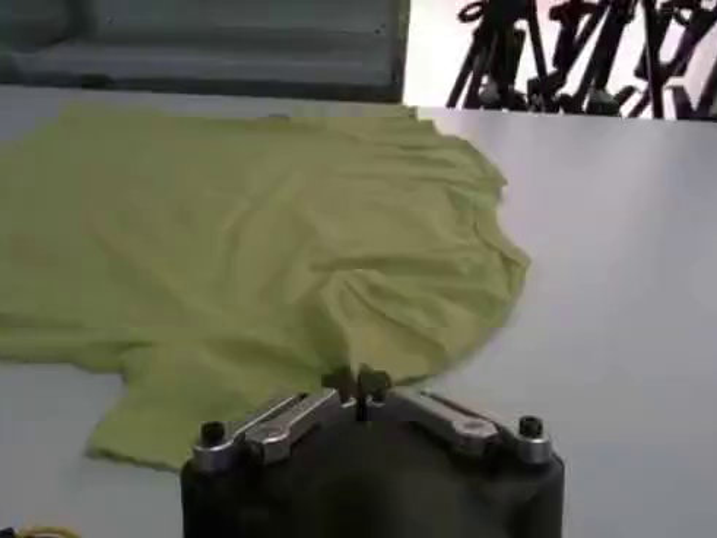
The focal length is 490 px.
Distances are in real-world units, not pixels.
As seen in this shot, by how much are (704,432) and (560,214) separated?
21.5cm

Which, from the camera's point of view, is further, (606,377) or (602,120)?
(602,120)

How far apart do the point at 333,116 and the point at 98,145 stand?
0.889 feet

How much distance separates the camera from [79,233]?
0.359 metres

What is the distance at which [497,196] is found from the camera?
1.409ft

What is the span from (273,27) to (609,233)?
1.263 metres

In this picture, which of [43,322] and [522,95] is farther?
[522,95]

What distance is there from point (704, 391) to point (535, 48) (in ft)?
3.659

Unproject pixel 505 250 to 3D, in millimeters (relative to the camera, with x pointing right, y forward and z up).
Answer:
(106, 354, 13)

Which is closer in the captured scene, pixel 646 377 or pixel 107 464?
pixel 107 464

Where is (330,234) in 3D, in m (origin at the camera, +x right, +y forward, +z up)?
(-0.022, 0.367, 0.026)

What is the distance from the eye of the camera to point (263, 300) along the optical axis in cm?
30.2

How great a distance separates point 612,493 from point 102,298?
0.960ft

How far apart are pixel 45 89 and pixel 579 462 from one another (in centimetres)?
78.8

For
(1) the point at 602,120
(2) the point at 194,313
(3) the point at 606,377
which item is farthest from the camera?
(1) the point at 602,120

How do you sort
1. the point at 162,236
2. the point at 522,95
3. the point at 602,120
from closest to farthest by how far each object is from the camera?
the point at 162,236
the point at 602,120
the point at 522,95

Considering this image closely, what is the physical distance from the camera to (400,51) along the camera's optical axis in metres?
0.965

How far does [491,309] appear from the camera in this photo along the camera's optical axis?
30.4 cm

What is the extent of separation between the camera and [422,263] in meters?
0.340

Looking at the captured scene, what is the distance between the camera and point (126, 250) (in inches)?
13.47

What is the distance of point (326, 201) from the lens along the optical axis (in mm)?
413

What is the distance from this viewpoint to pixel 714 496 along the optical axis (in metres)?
0.205

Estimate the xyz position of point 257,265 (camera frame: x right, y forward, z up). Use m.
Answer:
(-0.070, 0.332, 0.002)
